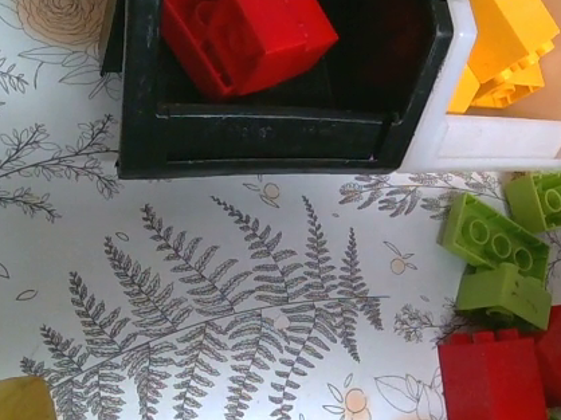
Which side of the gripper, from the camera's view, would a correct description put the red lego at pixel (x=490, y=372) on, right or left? right
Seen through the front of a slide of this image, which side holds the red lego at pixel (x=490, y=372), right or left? right
